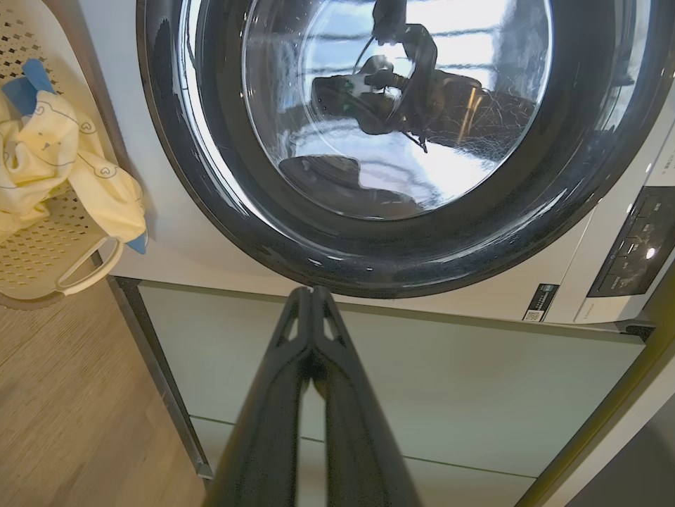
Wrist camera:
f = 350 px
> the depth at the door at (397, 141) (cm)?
About 38.6 cm
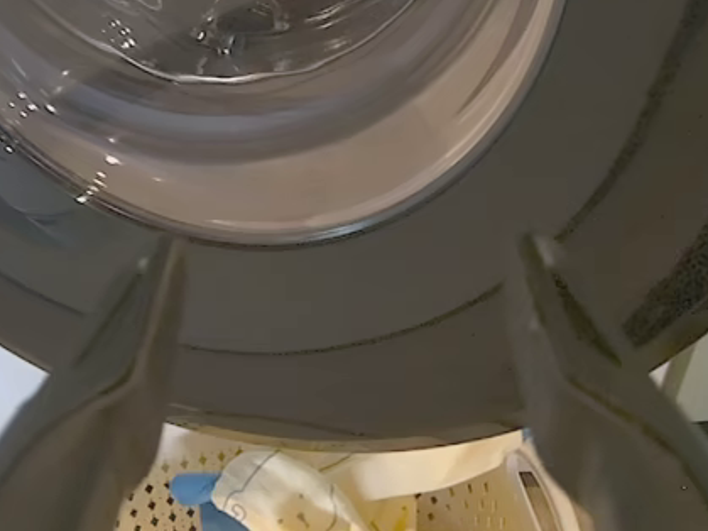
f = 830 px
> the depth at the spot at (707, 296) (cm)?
About 28.5 cm
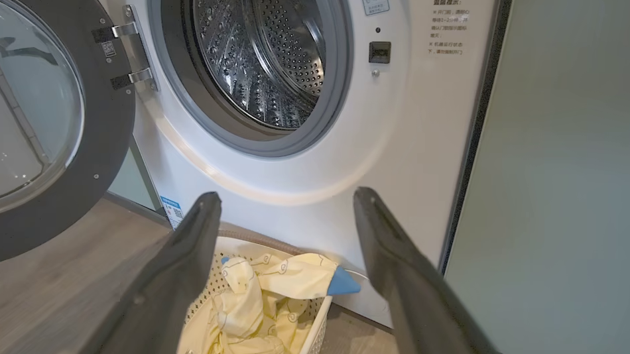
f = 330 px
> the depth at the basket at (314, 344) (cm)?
About 42.9 cm
